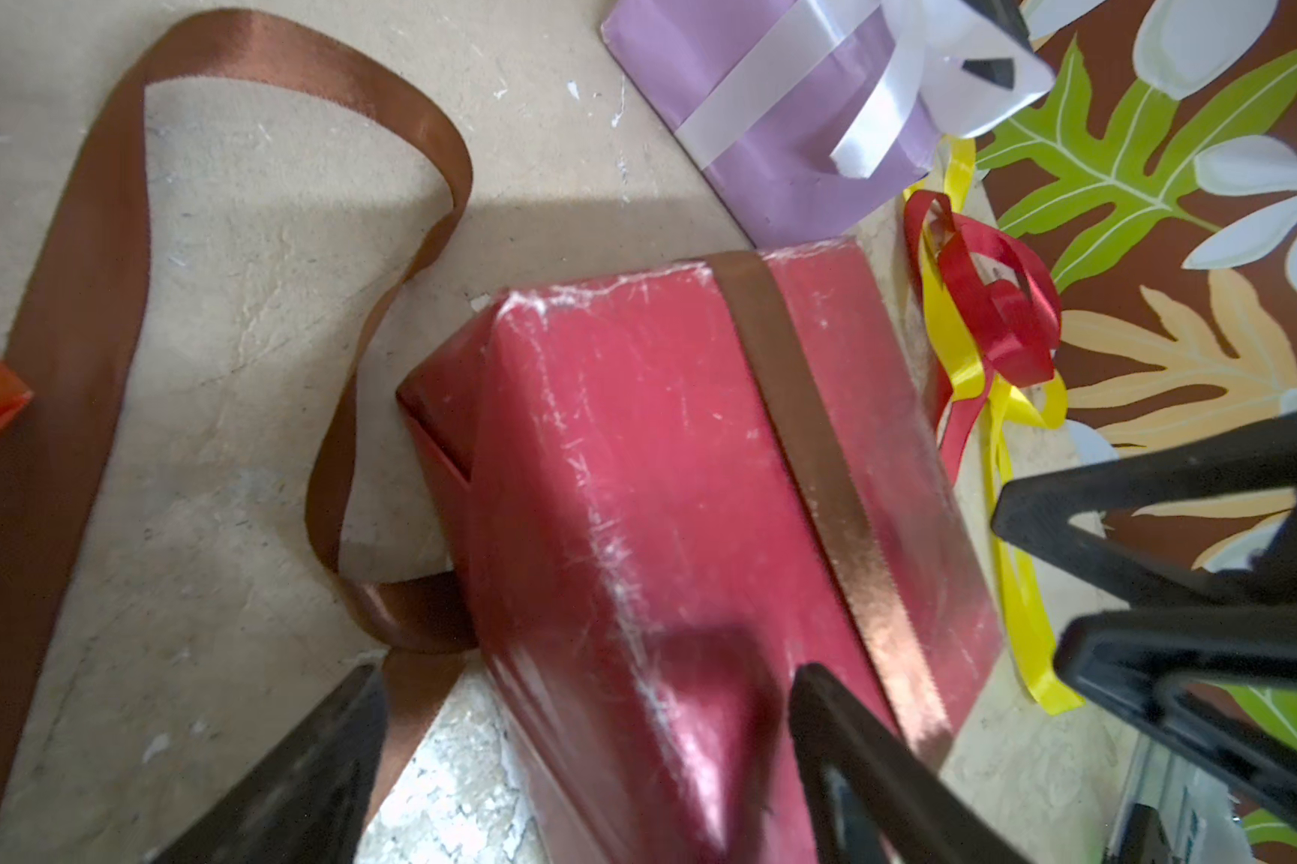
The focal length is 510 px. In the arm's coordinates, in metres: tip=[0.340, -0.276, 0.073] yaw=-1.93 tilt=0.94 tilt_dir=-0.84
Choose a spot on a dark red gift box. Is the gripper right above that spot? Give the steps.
Dark red gift box: at (653, 593)
Where the gripper would land: (597, 694)
Gap right in the image ~ 0.002 m
Gap up in the image ~ 0.018 m
Image right, in the arm's axes = (cos(yaw), sin(yaw)) = (cos(-1.93), sin(-1.93)) = (-0.352, -0.936)
Image up, in the arm's axes = (-sin(yaw), cos(yaw)) = (0.936, -0.352)
Move = gap right * image right + gap up * image up = 0.002 * (-0.352, -0.936) + 0.018 * (0.936, -0.352) = (0.016, -0.008) m
Target = tip + move = (0.340, -0.276) + (0.016, -0.008) = (0.356, -0.284) m
Distance to move = sqrt(0.016**2 + (-0.008)**2) = 0.018 m
Lined up (within 0.02 m)? 0.018 < 0.02, so yes
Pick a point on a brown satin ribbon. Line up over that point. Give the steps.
Brown satin ribbon: at (743, 271)
Where the gripper would land: (597, 694)
Gap right in the image ~ 0.029 m
Gap up in the image ~ 0.086 m
Image right, in the arm's axes = (cos(yaw), sin(yaw)) = (cos(-1.93), sin(-1.93)) = (-0.352, -0.936)
Image up, in the arm's axes = (-sin(yaw), cos(yaw)) = (0.936, -0.352)
Move = gap right * image right + gap up * image up = 0.029 * (-0.352, -0.936) + 0.086 * (0.936, -0.352) = (0.070, -0.057) m
Target = tip + move = (0.340, -0.276) + (0.070, -0.057) = (0.410, -0.333) m
Distance to move = sqrt(0.070**2 + (-0.057)**2) = 0.090 m
Lined up before the move (within 0.02 m)? 0.090 >= 0.02, so no
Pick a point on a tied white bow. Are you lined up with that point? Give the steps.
Tied white bow: at (942, 34)
Where the gripper would land: (597, 694)
Gap right in the image ~ 0.138 m
Gap up in the image ~ 0.215 m
Image right, in the arm's axes = (cos(yaw), sin(yaw)) = (cos(-1.93), sin(-1.93)) = (-0.352, -0.936)
Image up, in the arm's axes = (-sin(yaw), cos(yaw)) = (0.936, -0.352)
Move = gap right * image right + gap up * image up = 0.138 * (-0.352, -0.936) + 0.215 * (0.936, -0.352) = (0.153, -0.205) m
Target = tip + move = (0.340, -0.276) + (0.153, -0.205) = (0.493, -0.481) m
Distance to move = sqrt(0.153**2 + (-0.205)**2) = 0.256 m
Lined up (within 0.02 m)? 0.256 >= 0.02, so no
